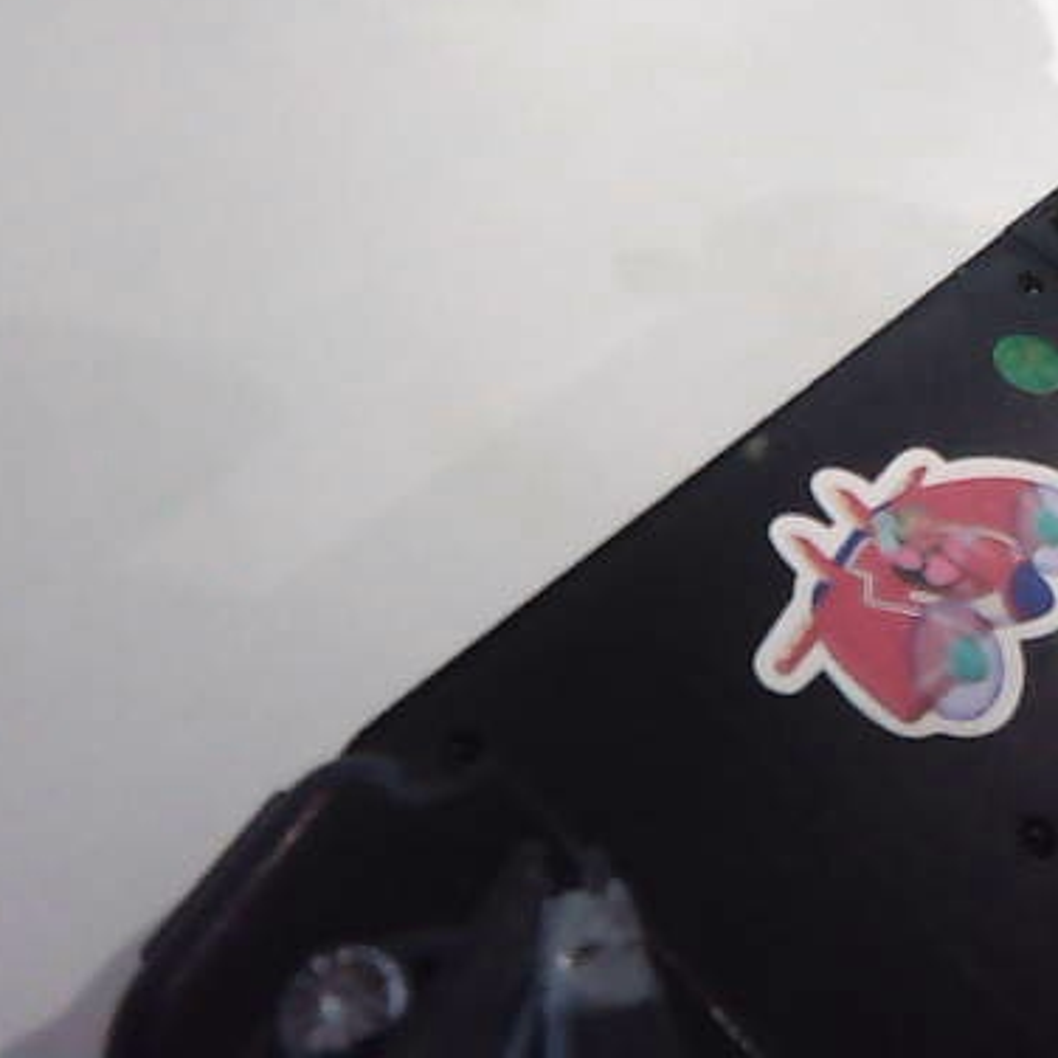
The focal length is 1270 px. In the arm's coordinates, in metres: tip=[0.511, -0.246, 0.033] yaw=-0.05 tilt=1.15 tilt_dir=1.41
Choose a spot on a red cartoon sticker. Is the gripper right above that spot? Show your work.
Red cartoon sticker: pixel (929, 589)
Going straight down, the gripper lands at: (466, 1029)
Offset right in the picture ≈ 0.047 m
Offset up in the picture ≈ 0.045 m
Picture right, in the arm's axes = (cos(yaw), sin(yaw)) = (cos(-0.05), sin(-0.05)) = (0.999, -0.050)
Picture up, in the arm's axes = (-sin(yaw), cos(yaw)) = (0.050, 0.999)
Move = offset right × picture right + offset up × picture up = 0.047 × (0.999, -0.050) + 0.045 × (0.050, 0.999) = (0.049, 0.043) m
New position = tip + move = (0.511, -0.246) + (0.049, 0.043) = (0.560, -0.203) m
Length of the move = √(0.049² + 0.043²) = 0.065 m
Lined up (within 0.02 m)? 0.065 ≥ 0.02, so no
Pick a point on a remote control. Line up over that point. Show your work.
Remote control: pixel (966, 693)
Going straight down, the gripper lands at: (466, 1029)
Offset right in the picture ≈ 0.049 m
Offset up in the picture ≈ 0.033 m
Picture right, in the arm's axes = (cos(yaw), sin(yaw)) = (cos(-0.05), sin(-0.05)) = (0.999, -0.050)
Picture up, in the arm's axes = (-sin(yaw), cos(yaw)) = (0.050, 0.999)
Move = offset right × picture right + offset up × picture up = 0.049 × (0.999, -0.050) + 0.033 × (0.050, 0.999) = (0.051, 0.031) m
New position = tip + move = (0.511, -0.246) + (0.051, 0.031) = (0.562, -0.215) m
Length of the move = √(0.051² + 0.031²) = 0.060 m
Lined up before moving (within 0.02 m)? 0.060 ≥ 0.02, so no
